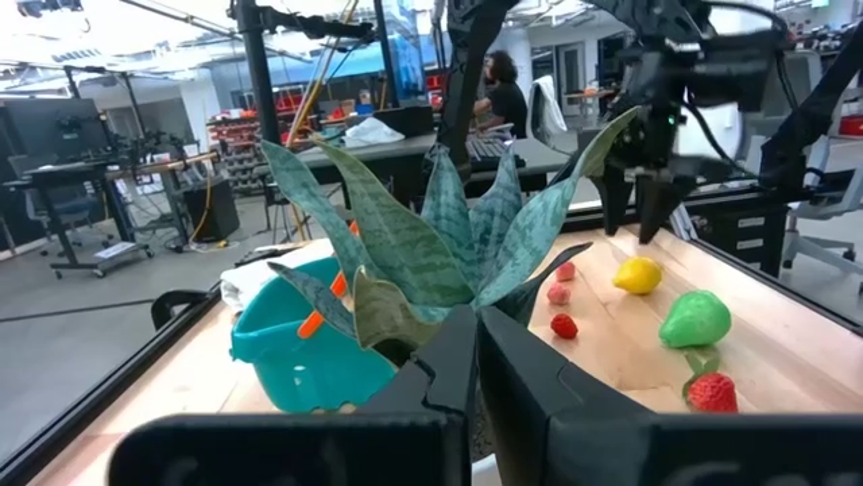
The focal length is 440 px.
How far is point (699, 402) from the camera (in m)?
0.339
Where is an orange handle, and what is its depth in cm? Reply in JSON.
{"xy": [310, 326], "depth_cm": 34.9}
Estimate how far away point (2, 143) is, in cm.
328.7
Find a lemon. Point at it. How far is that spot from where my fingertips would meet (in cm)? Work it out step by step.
Where the fingertips would meet: at (475, 324), depth ≈ 11.0 cm
Lemon: at (639, 272), depth ≈ 51.7 cm
Forward = object depth - fingertip depth = 51.7 - 11.0 = 40.7 cm
Right of the fingertips ≈ 23.3 cm
Down from the fingertips ≈ 0.9 cm
Distance = √(forward² + right² + down²) = √(40.7² + 23.3² + 0.9²) = 46.9 cm
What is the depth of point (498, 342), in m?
0.082
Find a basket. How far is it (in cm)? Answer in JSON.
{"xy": [318, 373], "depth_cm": 37.2}
